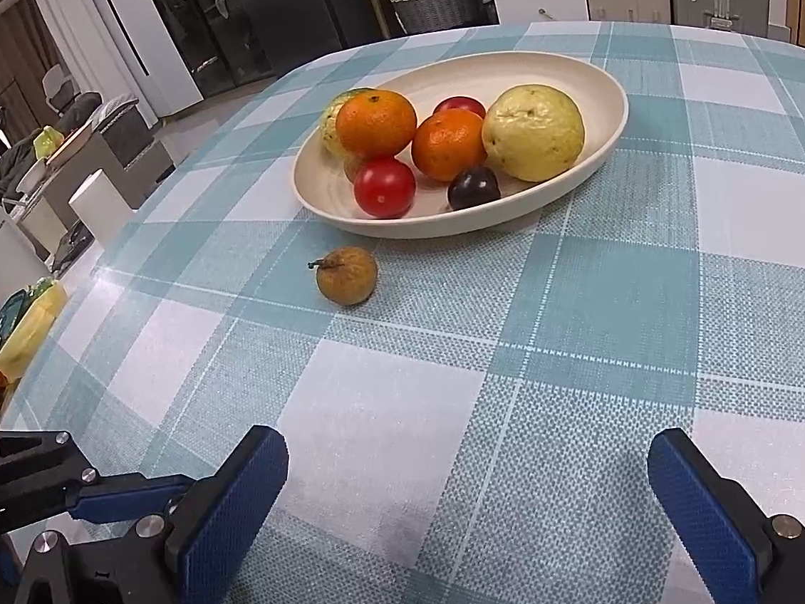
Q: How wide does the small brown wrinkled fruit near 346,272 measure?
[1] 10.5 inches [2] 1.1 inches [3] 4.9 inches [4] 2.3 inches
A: [2]
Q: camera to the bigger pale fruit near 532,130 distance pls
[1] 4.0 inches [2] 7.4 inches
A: [2]
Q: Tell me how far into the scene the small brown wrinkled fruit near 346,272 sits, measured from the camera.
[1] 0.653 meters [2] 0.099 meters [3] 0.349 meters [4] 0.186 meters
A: [4]
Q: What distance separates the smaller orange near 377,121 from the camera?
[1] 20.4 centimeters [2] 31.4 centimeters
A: [1]
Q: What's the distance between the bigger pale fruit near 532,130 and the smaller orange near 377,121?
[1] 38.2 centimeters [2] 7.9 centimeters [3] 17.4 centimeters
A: [2]
